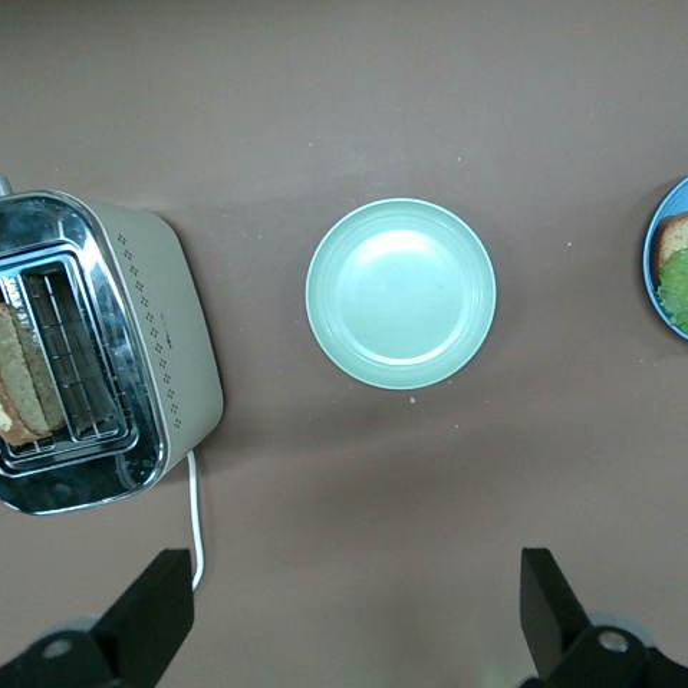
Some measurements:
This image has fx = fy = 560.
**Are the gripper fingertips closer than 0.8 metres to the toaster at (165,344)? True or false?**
true

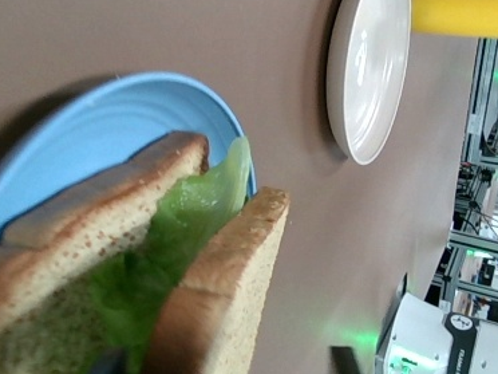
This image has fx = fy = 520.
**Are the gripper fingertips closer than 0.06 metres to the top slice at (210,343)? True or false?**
true

